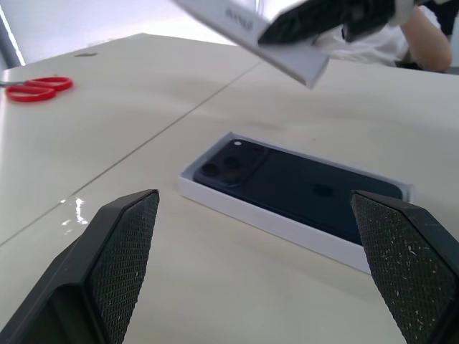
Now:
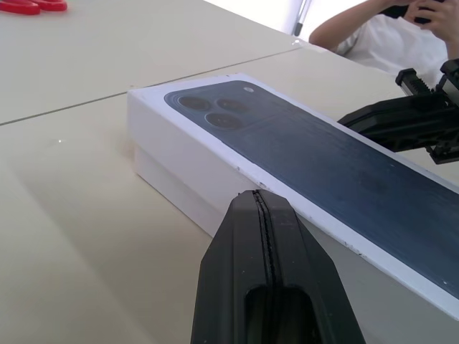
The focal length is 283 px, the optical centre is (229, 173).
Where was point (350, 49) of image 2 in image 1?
[315, 39]
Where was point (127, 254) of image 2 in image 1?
[175, 240]
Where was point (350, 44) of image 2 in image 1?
[314, 37]
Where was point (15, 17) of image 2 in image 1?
[42, 104]
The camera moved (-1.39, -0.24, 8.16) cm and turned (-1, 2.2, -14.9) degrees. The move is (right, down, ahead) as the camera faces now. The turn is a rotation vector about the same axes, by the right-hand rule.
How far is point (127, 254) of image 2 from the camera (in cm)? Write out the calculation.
Same point in image 1: (175, 240)
Lens distortion: small
Without the rotation = (175, 240) rotated by (1, -2.2, 14.9) degrees = (149, 218)
Disparity in y = 218 - 254 = -36 px
Pixels from centre = 218 - 173 = 45 px
Depth = (focal length * move down - pixels from centre * move ahead) / disparity = (283 * (-0.24) - 45 * 8.16) / (-36) = (-67.92 - 367.2) / (-36) = -435.12 / (-36) = 12.1 cm
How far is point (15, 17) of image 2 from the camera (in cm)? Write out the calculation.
Same point in image 1: (42, 104)
Lens distortion: small
Without the rotation = (42, 104) rotated by (1, -2.2, 14.9) degrees = (51, 48)
Disparity in x = 51 - 15 = 36 px
Pixels from centre = 51 - 229 = -178 px
Depth = (focal length * move right - pixels from centre * move ahead) / disparity = (283 * (-1.39) - (-178) * 8.16) / 36 = (-393.37 - (-1452.48)) / 36 = 1059.11 / 36 = 29.4 cm
